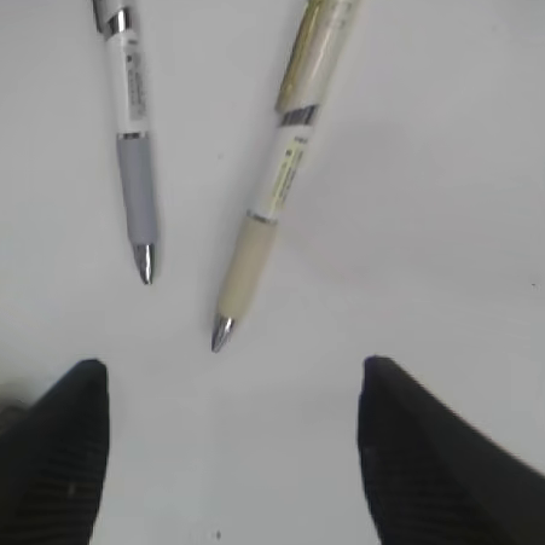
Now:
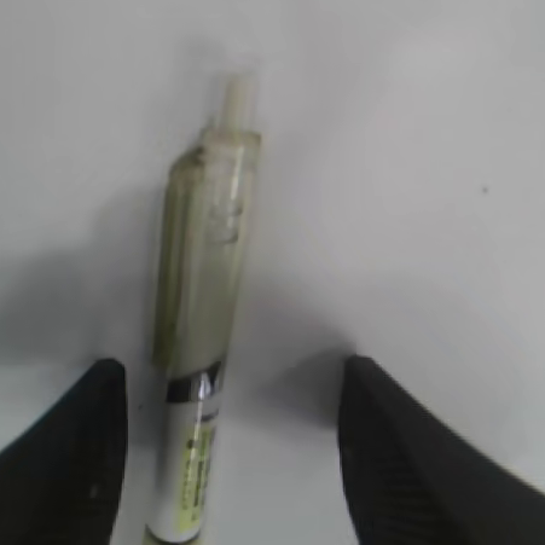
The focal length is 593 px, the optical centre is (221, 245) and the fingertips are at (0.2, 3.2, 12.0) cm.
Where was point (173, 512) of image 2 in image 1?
[266, 197]
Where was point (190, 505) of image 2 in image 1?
[277, 194]
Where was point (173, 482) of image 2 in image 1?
[271, 176]
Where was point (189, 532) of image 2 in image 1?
[272, 214]
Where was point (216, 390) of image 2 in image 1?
[309, 125]
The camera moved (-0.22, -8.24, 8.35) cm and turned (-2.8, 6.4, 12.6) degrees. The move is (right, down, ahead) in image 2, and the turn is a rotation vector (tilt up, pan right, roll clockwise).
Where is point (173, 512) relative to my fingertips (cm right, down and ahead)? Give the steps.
Match in image 1: (266, 197)
Lens distortion: small
With the camera's turn undone = (266, 197) rotated by (2.8, -6.4, -12.6) degrees = (185, 167)
Shift in y = 167 − 512 = -345 px
Pixels from centre = 167 − 245 = -78 px
Depth = (focal length × move down − pixels from centre × move ahead) ÷ shift = (593 × (-8.24) − (-78) × 8.35) ÷ (-345) = (-4886.32 − (-651.3)) ÷ (-345) = -4235.02 ÷ (-345) = 12.3 cm
Right of the camera = (x − centre x) × depth ÷ focal length = (173 − 221) × 12.3 ÷ 593 = -1.0 cm
Down from the camera = (y − centre y) × depth ÷ focal length = (512 − 245) × 12.3 ÷ 593 = 5.5 cm
From the fingertips = (right, down, depth) − fingertips = (-1.0, 5.5, 12.3) − (0.2, 3.2, 12.0) = (-1.2, 2.3, 0.3) cm
Between the fingers? no
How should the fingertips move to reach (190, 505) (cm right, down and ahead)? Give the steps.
Match in image 1: (277, 194)
Lens distortion: small
With the camera's turn undone = (277, 194) rotated by (2.8, -6.4, -12.6) degrees = (196, 161)
Shift in y = 161 − 505 = -344 px
Pixels from centre = 161 − 245 = -84 px
Depth = (focal length × move down − pixels from centre × move ahead) ÷ shift = (593 × (-8.24) − (-84) × 8.35) ÷ (-344) = (-4886.32 − (-701.4)) ÷ (-344) = -4184.92 ÷ (-344) = 12.2 cm
Right of the camera = (x − centre x) × depth ÷ focal length = (190 − 221) × 12.2 ÷ 593 = -0.6 cm
Down from the camera = (y − centre y) × depth ÷ focal length = (505 − 245) × 12.2 ÷ 593 = 5.3 cm
From the fingertips = (right, down, depth) − fingertips = (-0.6, 5.3, 12.2) − (0.2, 3.2, 12.0) = (-0.8, 2.1, 0.2) cm
Between the fingers? no
